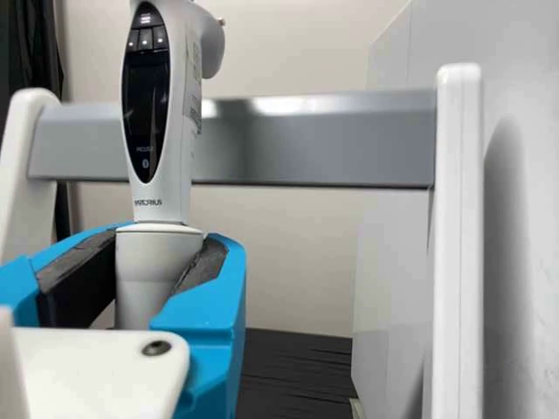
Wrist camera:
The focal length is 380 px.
1. distance from camera to the point at [144, 300] (inches)?
4.6 inches
2. The point at [74, 70] is how far from the camera (inches)?
35.8 inches
3. Let me know the depth of the point at [550, 101]. (in inches)
6.6 inches
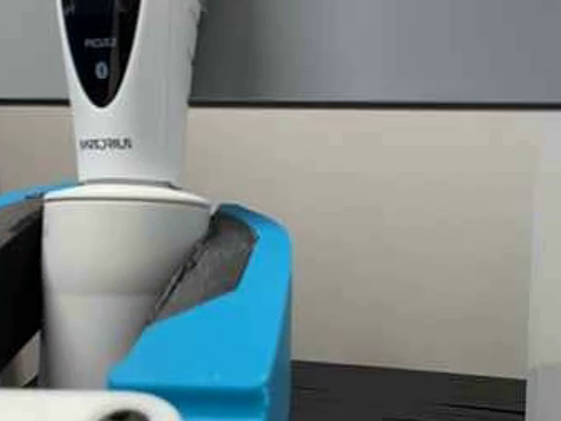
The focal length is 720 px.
4. distance from camera to the point at [231, 221] (inches)?
5.0 inches
5. The point at [470, 67] is how far from the camera (inches)?
6.5 inches
6. Let me know the depth of the point at [0, 67]. (in inches)
8.6 inches
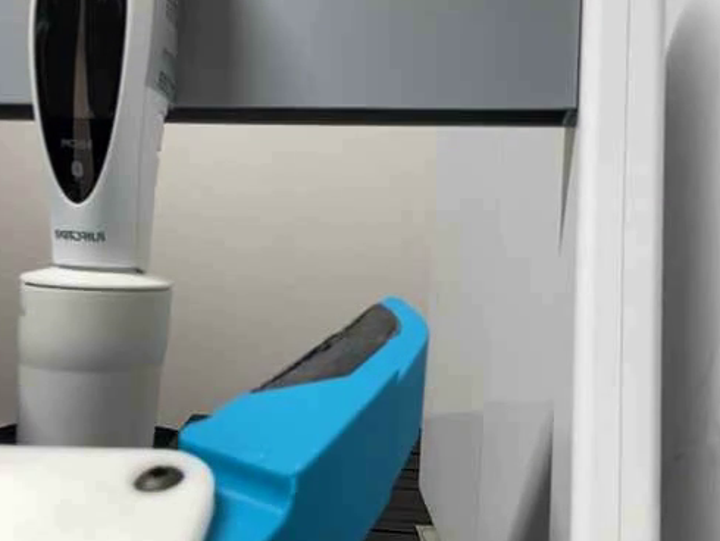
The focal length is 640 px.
7. distance from camera to the point at [16, 215] (inches)?
33.0 inches
8. The point at [62, 441] is how far from the camera (inches)?
6.3 inches
9. Let me know the depth of the point at [567, 419]. (in inches)
6.4 inches
